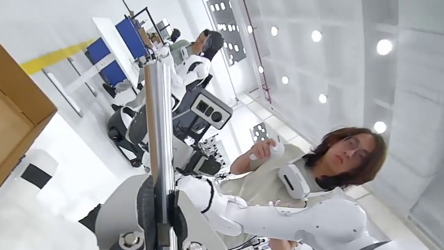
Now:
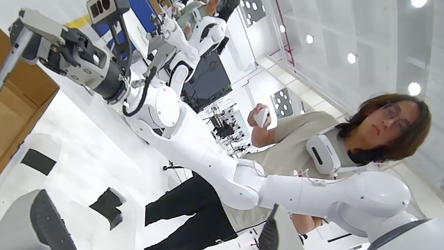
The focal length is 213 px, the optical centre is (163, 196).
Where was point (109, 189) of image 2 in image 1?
[99, 205]
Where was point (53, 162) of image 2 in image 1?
[49, 177]
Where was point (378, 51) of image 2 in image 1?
[346, 92]
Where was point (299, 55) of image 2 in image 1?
[276, 94]
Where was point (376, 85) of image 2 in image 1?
[345, 122]
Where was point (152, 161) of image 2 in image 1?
hidden
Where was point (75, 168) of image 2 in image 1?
[66, 184]
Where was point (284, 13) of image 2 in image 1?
[263, 56]
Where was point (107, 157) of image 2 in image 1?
[96, 176]
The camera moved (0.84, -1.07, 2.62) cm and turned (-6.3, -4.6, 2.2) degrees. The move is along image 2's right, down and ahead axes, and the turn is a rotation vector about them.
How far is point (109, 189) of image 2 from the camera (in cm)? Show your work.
Match in image 1: (99, 205)
Lens distortion: small
Without the rotation = (99, 205) rotated by (6.3, 4.6, -2.2) degrees = (117, 184)
Shift in x = 117 − 109 = 8 px, too small to triangulate
Depth by eye ≈ 34.1 cm
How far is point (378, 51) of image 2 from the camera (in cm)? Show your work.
Match in image 1: (346, 92)
Lens distortion: too large to triangulate
Depth by eye ≈ 317.6 cm
